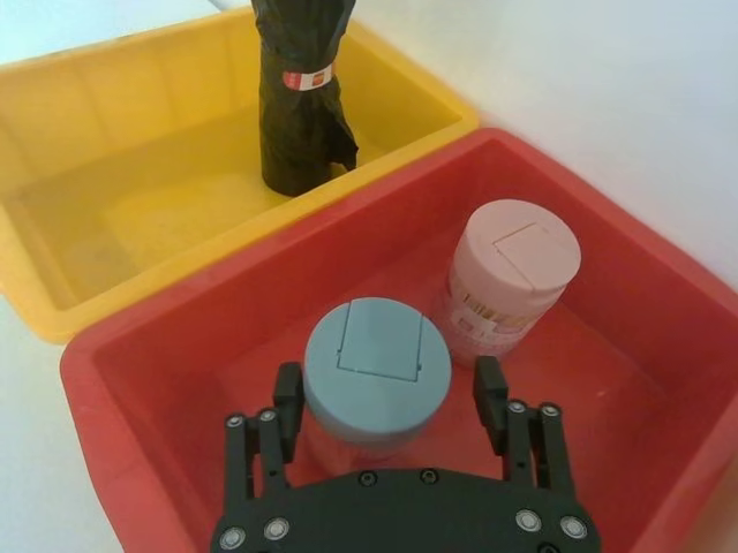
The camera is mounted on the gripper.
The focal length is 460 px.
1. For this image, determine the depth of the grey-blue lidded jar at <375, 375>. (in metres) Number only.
0.153
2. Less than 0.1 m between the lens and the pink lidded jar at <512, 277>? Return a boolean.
false
